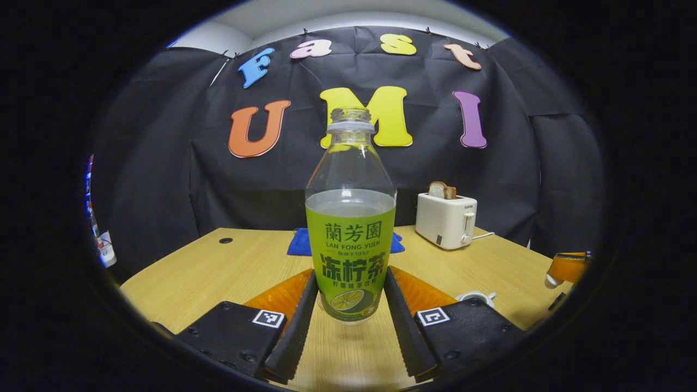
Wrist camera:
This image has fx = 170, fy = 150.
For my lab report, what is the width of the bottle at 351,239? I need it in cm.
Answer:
5.2 centimetres.
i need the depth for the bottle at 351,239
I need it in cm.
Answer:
9.2 centimetres.
